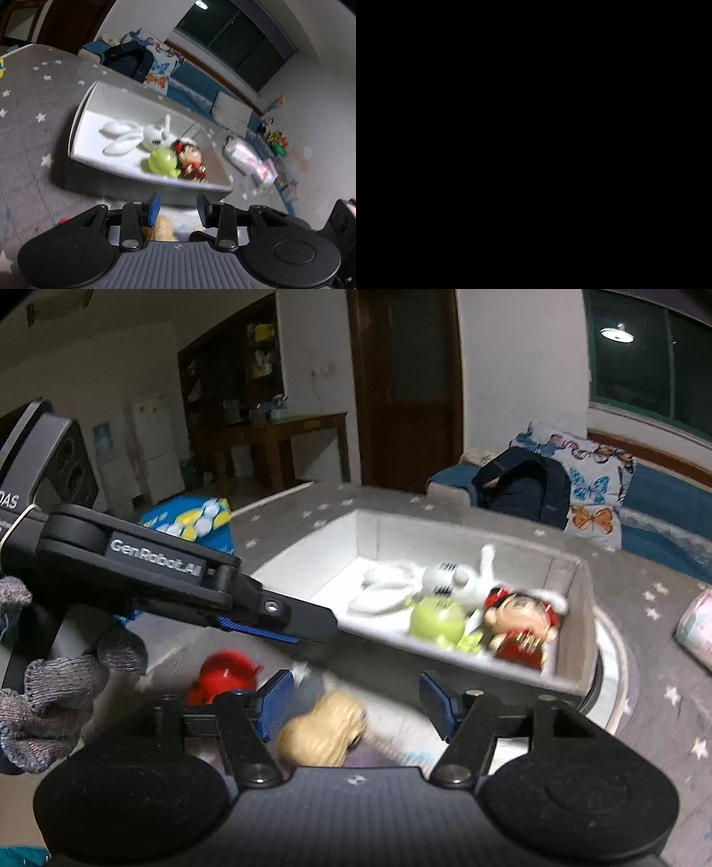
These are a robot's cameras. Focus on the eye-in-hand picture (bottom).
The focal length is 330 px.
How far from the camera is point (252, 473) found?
376.3 cm

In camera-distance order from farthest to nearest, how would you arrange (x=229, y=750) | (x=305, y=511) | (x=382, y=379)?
1. (x=382, y=379)
2. (x=305, y=511)
3. (x=229, y=750)

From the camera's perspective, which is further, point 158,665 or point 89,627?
point 158,665

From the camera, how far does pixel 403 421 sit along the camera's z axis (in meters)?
2.236

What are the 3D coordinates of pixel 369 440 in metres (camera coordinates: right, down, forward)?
(0.101, -1.218, 2.334)

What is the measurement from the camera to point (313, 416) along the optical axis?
2136 millimetres

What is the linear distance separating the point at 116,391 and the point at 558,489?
15.840ft

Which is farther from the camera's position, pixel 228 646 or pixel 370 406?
pixel 370 406

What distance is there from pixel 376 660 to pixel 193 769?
18.5cm

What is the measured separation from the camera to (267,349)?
8.298ft

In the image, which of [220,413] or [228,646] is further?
[220,413]

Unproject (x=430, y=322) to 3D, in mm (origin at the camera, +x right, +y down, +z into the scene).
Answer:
(520, -1923, 1664)

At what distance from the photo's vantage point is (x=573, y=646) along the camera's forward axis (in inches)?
8.85

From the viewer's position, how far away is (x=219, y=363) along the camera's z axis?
9.674ft

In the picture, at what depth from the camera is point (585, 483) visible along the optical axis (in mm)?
1181

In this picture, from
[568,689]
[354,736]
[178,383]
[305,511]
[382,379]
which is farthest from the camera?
[178,383]

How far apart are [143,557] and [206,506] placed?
1.263ft

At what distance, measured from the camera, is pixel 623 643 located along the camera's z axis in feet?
0.881

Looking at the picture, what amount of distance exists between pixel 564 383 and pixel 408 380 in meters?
1.173

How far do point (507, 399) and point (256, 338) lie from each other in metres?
2.496

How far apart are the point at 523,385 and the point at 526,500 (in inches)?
37.02

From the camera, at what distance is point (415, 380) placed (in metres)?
2.011

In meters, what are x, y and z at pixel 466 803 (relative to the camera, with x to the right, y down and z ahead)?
(0.019, 0.036, 0.047)
